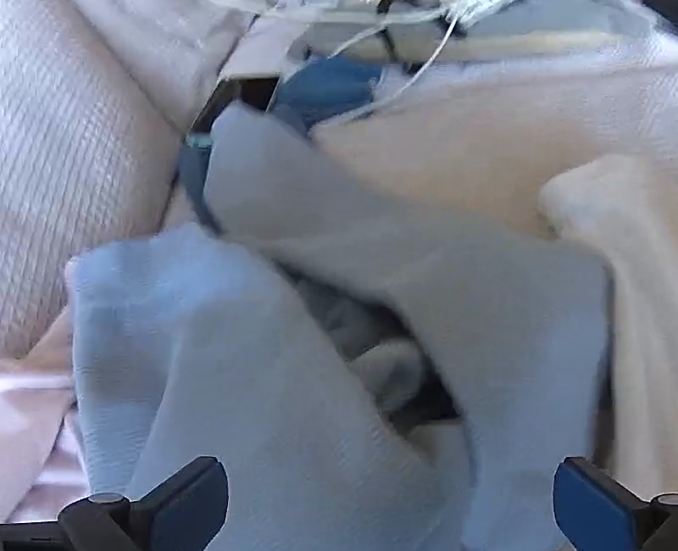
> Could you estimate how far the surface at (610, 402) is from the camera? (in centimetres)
28.7 centimetres or so.
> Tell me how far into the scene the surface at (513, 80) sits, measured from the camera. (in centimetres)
Looks like 61.9 centimetres.
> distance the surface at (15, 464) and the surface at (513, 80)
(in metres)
0.572 metres or so.
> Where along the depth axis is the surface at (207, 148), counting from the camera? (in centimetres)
Depth: 57.4 centimetres.
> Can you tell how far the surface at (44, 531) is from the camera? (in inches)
Estimated at 3.5 inches.
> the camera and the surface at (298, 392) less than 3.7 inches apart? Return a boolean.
false
